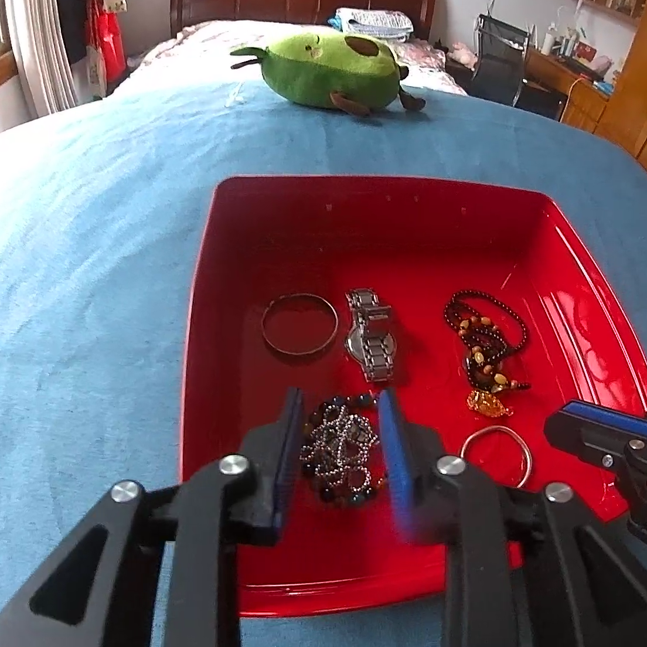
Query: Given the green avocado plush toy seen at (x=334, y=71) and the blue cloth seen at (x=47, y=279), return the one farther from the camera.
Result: The green avocado plush toy.
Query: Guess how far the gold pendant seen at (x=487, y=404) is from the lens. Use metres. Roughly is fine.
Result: 0.21 metres.
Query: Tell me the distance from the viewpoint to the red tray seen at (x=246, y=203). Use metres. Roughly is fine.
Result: 0.22 metres.
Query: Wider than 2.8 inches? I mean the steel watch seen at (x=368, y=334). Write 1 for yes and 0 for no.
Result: 0
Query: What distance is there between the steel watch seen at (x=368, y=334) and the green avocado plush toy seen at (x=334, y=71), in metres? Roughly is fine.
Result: 0.34 metres.
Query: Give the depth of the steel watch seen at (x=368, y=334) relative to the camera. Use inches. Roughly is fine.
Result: 9 inches.
